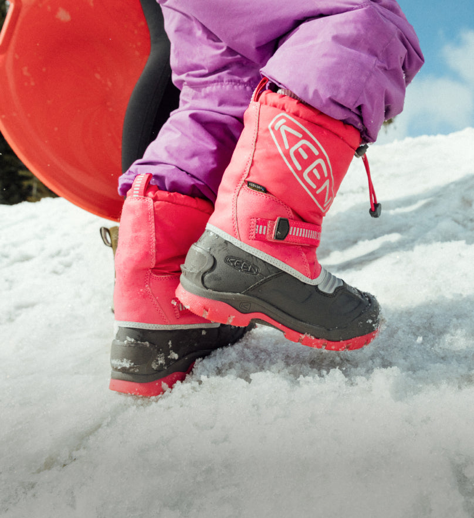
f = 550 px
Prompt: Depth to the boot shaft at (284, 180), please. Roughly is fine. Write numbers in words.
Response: fifty-four centimetres

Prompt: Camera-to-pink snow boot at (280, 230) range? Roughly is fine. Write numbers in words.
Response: fifty-five centimetres

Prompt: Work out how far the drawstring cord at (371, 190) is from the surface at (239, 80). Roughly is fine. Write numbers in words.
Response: twenty centimetres

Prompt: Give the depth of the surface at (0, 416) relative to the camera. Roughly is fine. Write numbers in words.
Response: fifty-four centimetres

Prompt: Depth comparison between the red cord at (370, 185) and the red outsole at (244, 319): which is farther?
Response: the red cord

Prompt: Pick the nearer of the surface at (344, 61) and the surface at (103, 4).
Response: the surface at (344, 61)

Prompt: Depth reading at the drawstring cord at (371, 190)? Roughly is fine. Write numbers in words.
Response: sixty-five centimetres

